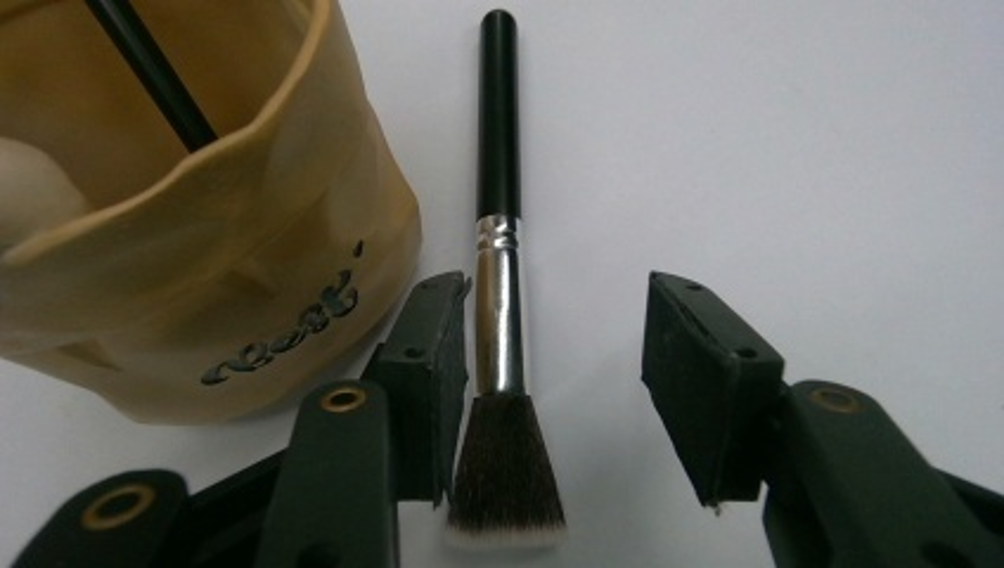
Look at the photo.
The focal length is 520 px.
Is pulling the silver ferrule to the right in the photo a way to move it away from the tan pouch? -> Yes
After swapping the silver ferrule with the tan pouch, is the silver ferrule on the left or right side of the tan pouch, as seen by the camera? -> Left
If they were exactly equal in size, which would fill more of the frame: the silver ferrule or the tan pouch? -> The tan pouch
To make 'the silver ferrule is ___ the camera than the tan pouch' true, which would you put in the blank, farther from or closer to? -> Farther from
